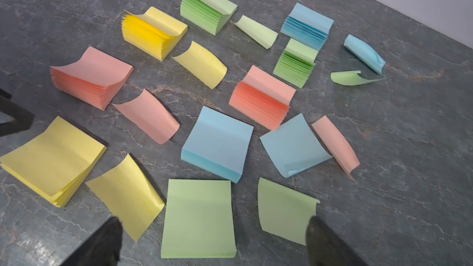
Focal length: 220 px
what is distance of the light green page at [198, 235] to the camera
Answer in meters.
0.243
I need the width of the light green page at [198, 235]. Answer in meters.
0.077
